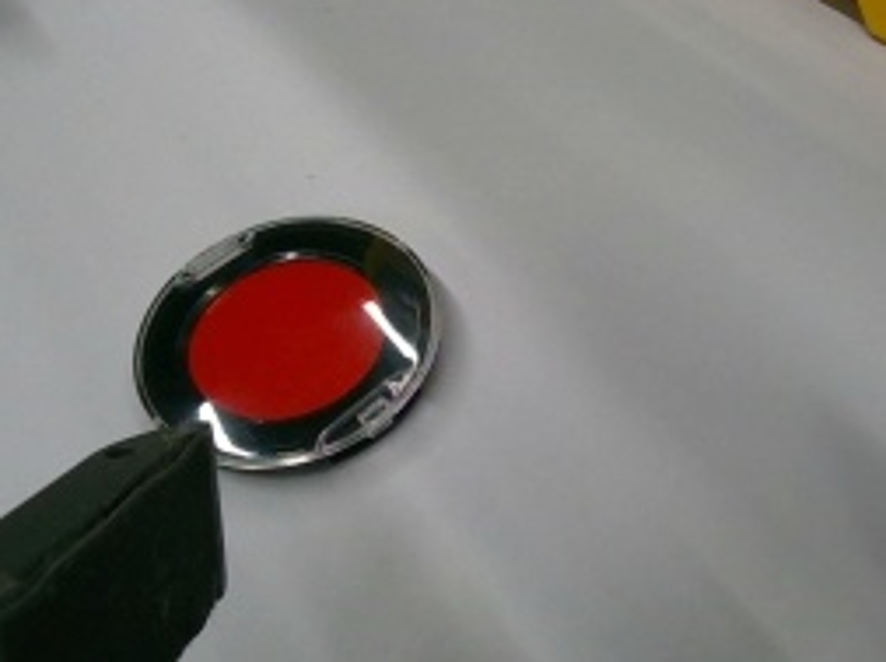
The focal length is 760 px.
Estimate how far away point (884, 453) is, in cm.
14.1
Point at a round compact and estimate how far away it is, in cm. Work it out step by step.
Location: (288, 334)
Endpoints: (149, 412), (425, 275)
Size in the image = sqrt((425 - 149)**2 + (412 - 275)**2) = 308 px
True size ~ 6.0 cm
Distance = focal length * true size / size in the image = 760 * 6.0 / 308 = 14.8 cm
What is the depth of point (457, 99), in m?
0.204
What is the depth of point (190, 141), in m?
0.201
